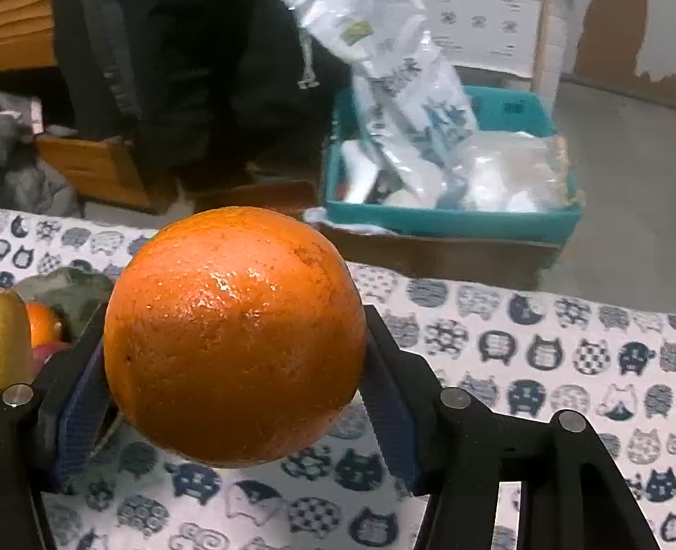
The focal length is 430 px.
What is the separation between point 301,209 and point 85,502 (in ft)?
2.034

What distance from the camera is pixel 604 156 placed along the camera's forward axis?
3.675ft

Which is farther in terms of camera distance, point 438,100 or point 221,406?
point 438,100

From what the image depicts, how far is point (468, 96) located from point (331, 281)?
664mm

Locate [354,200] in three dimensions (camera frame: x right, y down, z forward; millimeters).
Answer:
(22, -98, 570)

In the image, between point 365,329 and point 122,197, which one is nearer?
point 365,329

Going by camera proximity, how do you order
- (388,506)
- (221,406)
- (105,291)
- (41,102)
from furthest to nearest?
(41,102) → (105,291) → (388,506) → (221,406)

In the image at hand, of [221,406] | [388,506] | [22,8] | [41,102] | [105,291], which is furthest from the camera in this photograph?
[41,102]

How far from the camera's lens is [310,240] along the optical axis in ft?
0.308

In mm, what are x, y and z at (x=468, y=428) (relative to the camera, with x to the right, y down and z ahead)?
(26, 29, 77)

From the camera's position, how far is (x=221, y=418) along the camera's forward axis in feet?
0.266

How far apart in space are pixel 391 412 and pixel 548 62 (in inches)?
44.66

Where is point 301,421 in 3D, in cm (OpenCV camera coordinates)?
(-0.6, 3.1, 8.7)

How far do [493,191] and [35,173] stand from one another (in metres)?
0.999

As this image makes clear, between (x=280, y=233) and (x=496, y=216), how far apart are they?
469 mm

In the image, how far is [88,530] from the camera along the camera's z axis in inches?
10.43

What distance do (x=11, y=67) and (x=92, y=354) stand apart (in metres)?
0.980

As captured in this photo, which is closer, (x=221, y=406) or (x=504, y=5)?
(x=221, y=406)

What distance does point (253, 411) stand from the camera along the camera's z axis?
82mm

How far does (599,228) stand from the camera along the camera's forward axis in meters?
0.960

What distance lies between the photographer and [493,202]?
532mm

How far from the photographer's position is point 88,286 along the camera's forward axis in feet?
1.403

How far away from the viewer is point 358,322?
0.314ft
